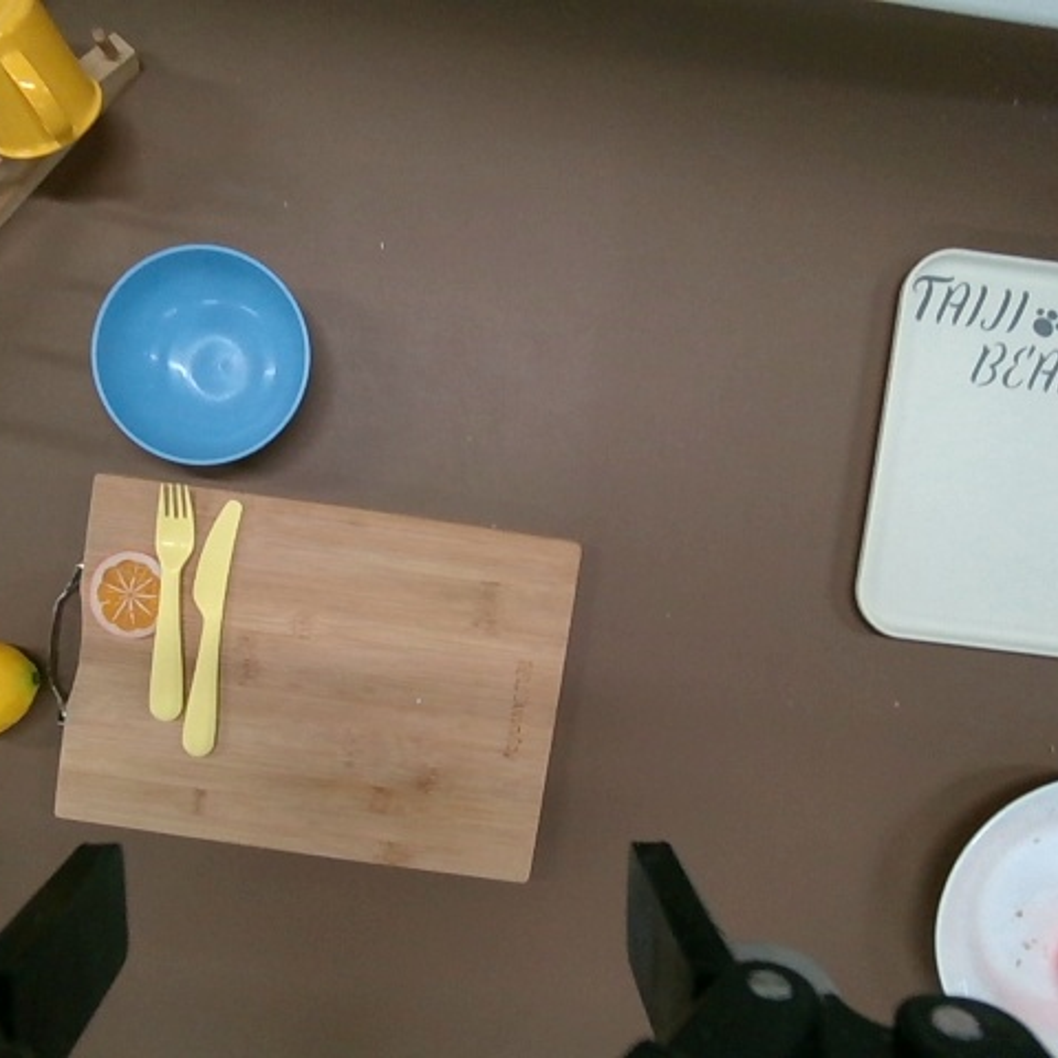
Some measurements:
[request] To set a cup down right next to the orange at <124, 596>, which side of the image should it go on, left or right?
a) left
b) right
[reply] a
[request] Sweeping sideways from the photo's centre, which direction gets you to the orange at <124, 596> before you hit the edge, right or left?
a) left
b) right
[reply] a
